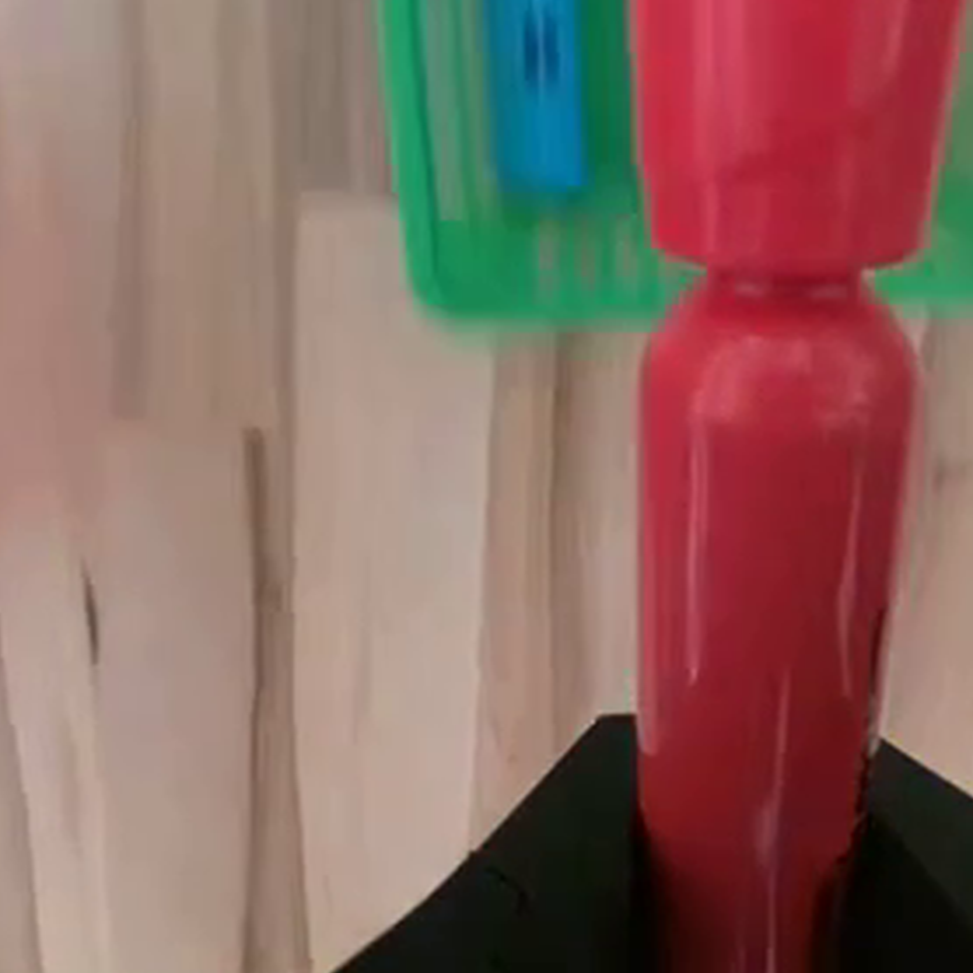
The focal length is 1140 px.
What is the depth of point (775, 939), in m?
0.079
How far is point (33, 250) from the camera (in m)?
0.231
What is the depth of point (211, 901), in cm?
29.8
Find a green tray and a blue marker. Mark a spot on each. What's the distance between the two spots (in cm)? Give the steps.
Green tray: at (519, 260), depth: about 20.3 cm
Blue marker: at (533, 40), depth: about 20.7 cm
Offset across the image: about 4.2 cm
Depth offset = 20.7 - 20.3 = 0.4 cm
Straight-line distance = sqrt(offset across the image^2 + depth offset^2) = sqrt(4.2^2 + 0.4^2) = 4.2 cm
